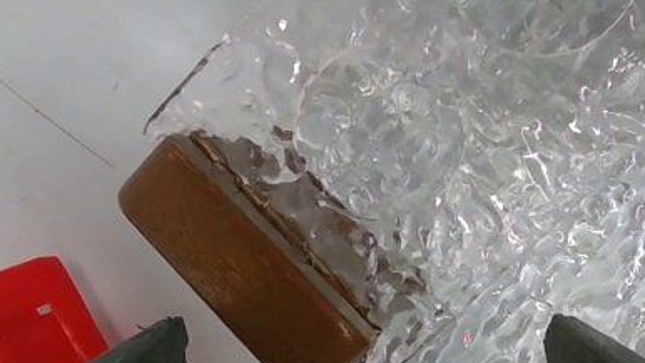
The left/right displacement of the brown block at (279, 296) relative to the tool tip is 1.7 cm to the left.
